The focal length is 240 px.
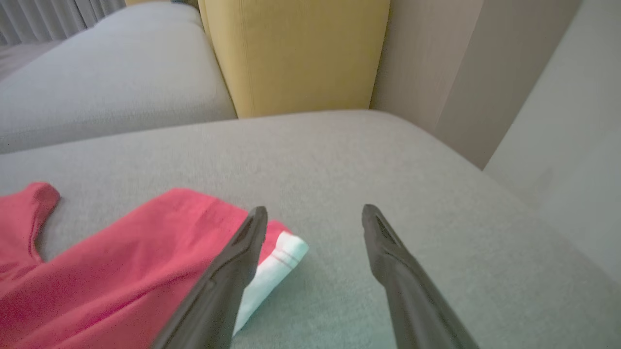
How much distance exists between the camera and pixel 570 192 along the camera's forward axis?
0.45 metres

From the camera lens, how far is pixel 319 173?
261 millimetres

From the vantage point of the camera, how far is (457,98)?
0.42 meters

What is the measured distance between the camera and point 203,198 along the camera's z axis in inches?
6.79

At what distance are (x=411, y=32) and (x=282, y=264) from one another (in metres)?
0.51

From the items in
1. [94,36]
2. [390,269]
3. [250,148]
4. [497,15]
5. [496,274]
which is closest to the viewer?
[390,269]

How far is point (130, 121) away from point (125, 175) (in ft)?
0.97

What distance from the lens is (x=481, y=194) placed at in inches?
10.30

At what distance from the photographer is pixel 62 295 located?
12.3cm

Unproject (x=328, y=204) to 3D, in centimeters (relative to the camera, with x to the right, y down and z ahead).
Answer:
(1.7, 1.0, 22.6)

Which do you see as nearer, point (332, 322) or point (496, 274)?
point (332, 322)

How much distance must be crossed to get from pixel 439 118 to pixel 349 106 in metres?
0.20

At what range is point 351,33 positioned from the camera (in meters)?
0.44

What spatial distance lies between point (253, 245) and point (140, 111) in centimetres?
52.1

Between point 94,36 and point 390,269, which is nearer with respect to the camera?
point 390,269

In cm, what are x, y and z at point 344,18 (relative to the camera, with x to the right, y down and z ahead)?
(6.0, -31.3, 41.9)

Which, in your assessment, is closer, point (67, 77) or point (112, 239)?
point (112, 239)

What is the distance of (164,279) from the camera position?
13.3cm

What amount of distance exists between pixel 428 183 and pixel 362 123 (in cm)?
16.3

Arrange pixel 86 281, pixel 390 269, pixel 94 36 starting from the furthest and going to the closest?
pixel 94 36 → pixel 86 281 → pixel 390 269

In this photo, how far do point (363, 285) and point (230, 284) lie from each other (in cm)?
12.2

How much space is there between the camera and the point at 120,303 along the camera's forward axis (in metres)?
0.12

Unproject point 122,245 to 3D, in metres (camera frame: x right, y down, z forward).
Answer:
(-0.113, 0.031, 0.140)
